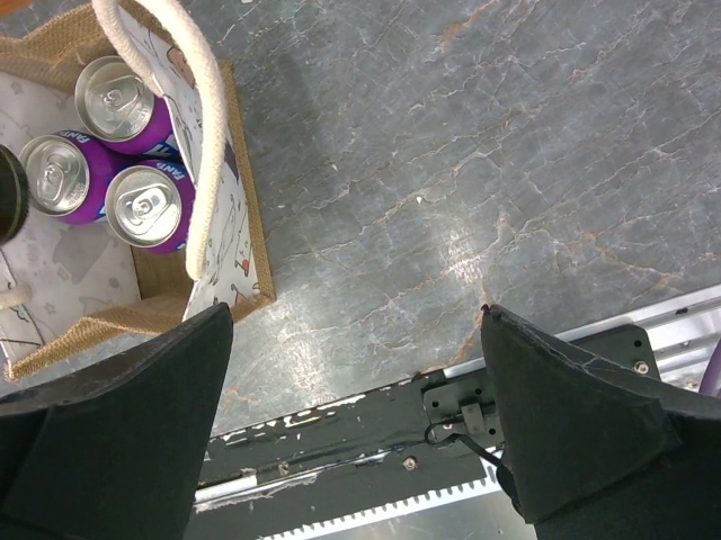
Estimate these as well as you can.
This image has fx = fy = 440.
Q1. quick check: the spot at (673,480) or the spot at (163,153) closer to cam?
1) the spot at (673,480)
2) the spot at (163,153)
A1. 1) the spot at (673,480)

Q2. Which has the larger distance to the camera, the spot at (42,271) or the spot at (38,19)?
1) the spot at (38,19)
2) the spot at (42,271)
A2. 1) the spot at (38,19)

Q3. I want to know how far the spot at (587,446) is from the camera.
1) 4.9 cm
2) 8.1 cm
A3. 2) 8.1 cm

